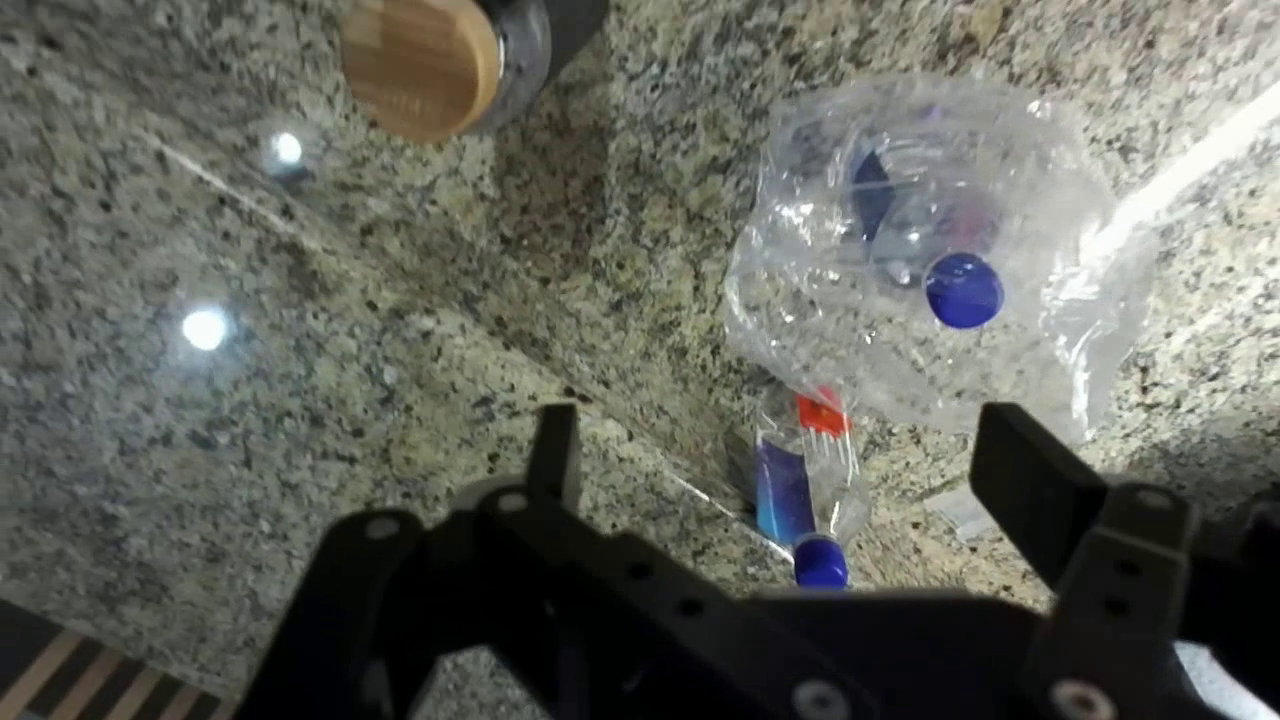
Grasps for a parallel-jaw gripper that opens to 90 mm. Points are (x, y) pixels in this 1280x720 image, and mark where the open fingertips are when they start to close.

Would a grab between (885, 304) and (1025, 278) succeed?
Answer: Yes

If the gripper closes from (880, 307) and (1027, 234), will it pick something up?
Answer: Yes

